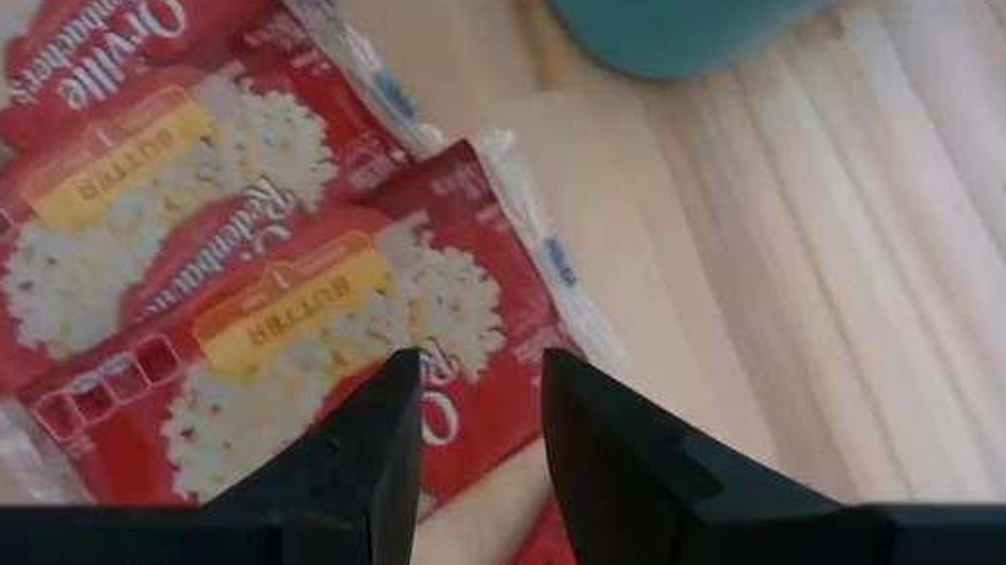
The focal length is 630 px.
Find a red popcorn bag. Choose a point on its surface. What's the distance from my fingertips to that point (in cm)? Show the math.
Where the fingertips would meet: at (490, 369), depth ≈ 10.9 cm
Red popcorn bag: at (235, 142), depth ≈ 21.5 cm
Forward = object depth − fingertip depth = 21.5 − 10.9 = 10.6 cm
Right of the fingertips ≈ -7.7 cm
Down from the fingertips ≈ -6.0 cm
Distance = √(forward² + right² + down²) = √(10.6² + (-7.7)² + (-6.0)²) = 14.4 cm
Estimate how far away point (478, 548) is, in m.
0.212
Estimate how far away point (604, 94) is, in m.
0.263
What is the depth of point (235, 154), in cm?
21.4
